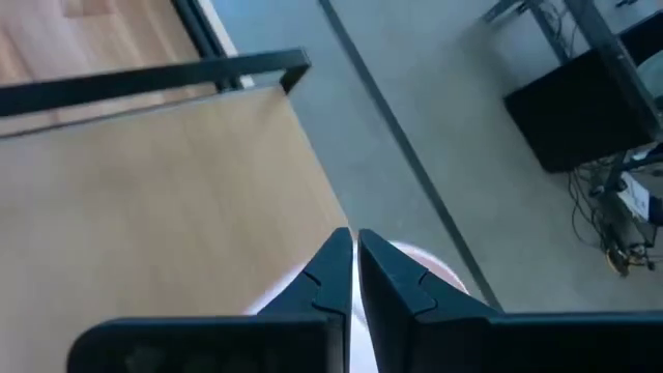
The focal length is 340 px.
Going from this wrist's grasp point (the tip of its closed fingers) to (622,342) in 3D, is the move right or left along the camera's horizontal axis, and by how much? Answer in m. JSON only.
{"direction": "right", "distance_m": 0.021}

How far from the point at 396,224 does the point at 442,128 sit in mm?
736

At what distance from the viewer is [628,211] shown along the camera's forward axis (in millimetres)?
2491

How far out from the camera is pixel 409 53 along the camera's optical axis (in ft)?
6.77

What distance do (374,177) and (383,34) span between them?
94.6 centimetres

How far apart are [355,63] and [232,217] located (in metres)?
1.65

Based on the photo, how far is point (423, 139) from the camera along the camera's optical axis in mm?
1866

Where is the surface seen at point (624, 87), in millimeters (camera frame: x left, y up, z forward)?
(-1670, 560, 1909)

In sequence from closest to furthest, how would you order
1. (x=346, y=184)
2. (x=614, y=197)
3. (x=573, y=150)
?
1. (x=346, y=184)
2. (x=573, y=150)
3. (x=614, y=197)

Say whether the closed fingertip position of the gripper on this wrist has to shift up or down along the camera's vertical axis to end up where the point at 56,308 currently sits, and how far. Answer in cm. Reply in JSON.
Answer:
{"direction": "down", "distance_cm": 6.7}

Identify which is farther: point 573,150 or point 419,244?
point 573,150

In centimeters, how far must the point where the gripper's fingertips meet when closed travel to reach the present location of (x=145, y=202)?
24.0

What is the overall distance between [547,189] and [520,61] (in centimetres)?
110.8

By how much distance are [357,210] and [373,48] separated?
3.239 feet

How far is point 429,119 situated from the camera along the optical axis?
6.392ft

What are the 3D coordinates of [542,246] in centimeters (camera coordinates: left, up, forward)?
(-130.8, -37.0, 207.8)

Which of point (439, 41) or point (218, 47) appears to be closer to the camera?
point (218, 47)

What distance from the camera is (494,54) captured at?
2558 millimetres

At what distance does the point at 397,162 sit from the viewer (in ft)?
5.64

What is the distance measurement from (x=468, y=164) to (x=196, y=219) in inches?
76.20

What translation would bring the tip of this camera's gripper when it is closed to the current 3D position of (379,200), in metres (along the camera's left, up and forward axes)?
(-0.218, -0.048, 1.476)

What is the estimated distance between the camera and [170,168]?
301 mm

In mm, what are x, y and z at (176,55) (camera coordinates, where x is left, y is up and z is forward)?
(155, 132, 340)

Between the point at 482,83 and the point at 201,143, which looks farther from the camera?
the point at 482,83

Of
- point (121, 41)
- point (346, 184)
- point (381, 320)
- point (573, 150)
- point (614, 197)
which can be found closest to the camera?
point (381, 320)

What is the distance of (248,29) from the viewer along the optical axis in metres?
1.54

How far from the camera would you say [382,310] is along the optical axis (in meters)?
0.08
